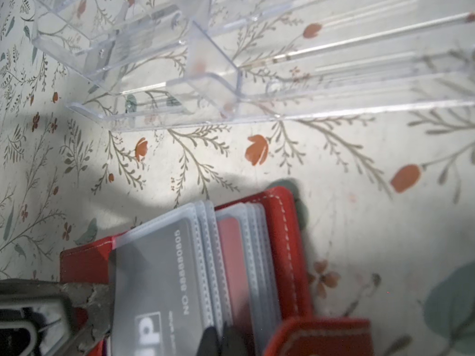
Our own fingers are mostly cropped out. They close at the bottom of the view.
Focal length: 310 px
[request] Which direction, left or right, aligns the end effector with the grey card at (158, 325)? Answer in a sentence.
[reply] Relative to the gripper, the grey card at (158, 325) is on the left.
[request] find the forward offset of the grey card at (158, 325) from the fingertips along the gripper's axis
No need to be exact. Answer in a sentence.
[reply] Along where the gripper points, the separation between its tips and the grey card at (158, 325) is 10 millimetres.
